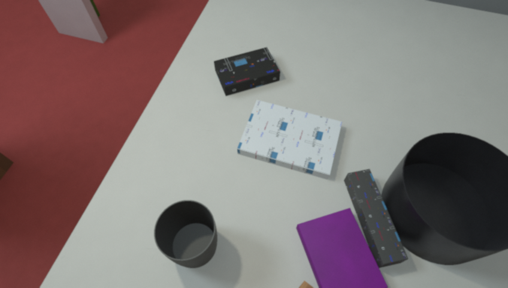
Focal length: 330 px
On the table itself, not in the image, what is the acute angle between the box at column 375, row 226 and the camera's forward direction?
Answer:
12°
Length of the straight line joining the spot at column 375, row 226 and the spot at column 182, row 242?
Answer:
0.309 metres
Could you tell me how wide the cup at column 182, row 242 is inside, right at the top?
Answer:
0.082 metres
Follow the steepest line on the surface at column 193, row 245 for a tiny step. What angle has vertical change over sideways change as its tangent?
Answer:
0°
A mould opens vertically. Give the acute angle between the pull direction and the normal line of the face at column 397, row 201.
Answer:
89°
